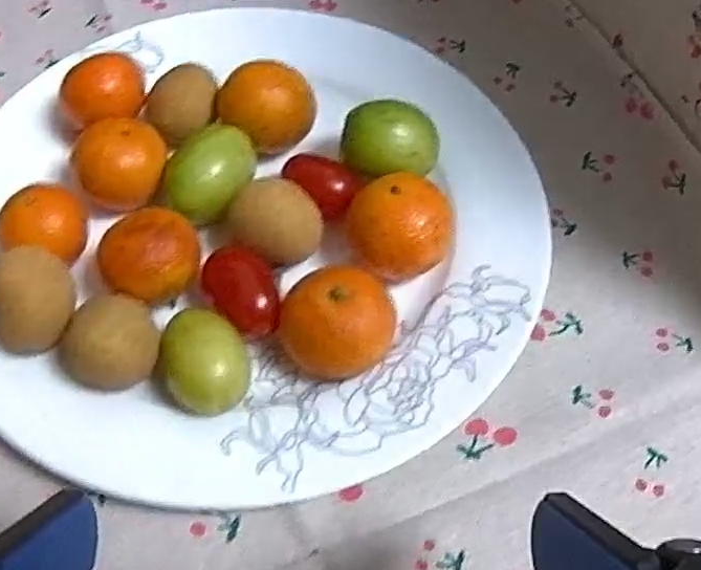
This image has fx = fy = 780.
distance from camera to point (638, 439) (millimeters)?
Point (638, 439) sits about 216 millimeters away.
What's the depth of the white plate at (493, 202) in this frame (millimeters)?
It's about 255 millimeters away.
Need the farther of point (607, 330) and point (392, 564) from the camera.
Point (607, 330).
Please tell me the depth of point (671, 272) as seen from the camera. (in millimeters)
Estimated at 253 millimeters.
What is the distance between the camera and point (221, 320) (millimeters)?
That's 211 millimeters.
